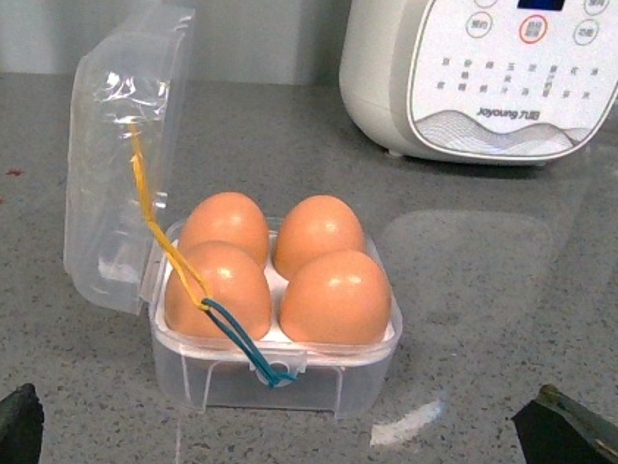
- the box at (275, 354) fingertip range: 111 millimetres
